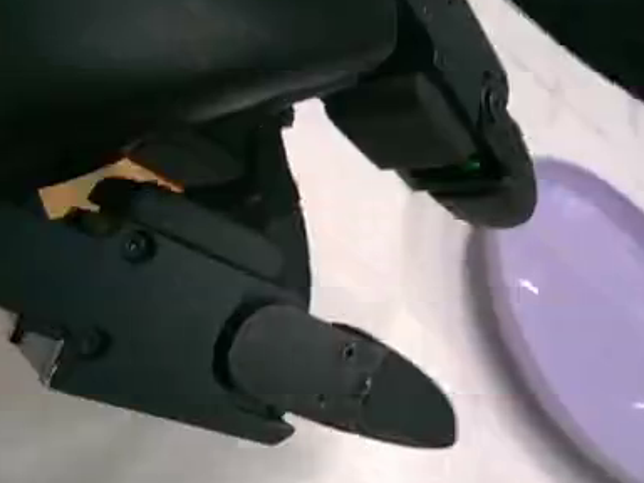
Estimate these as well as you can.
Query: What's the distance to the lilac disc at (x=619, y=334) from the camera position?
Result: ~34.7 cm
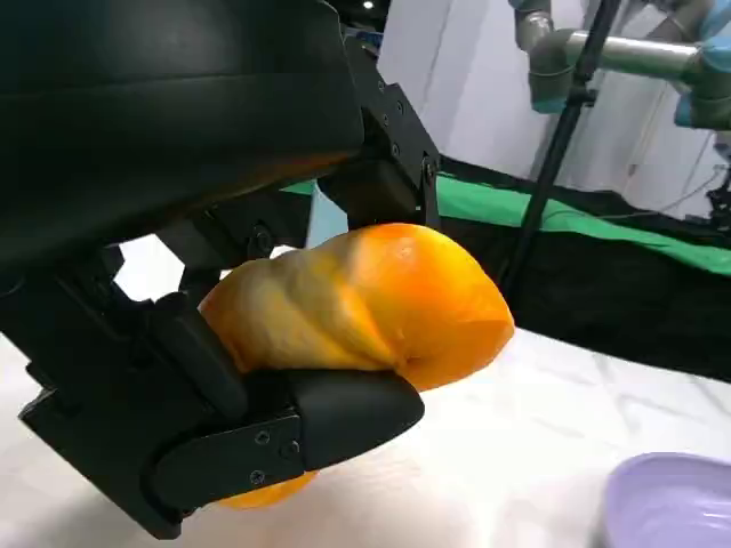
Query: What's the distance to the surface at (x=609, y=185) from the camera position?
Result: ~166.7 cm
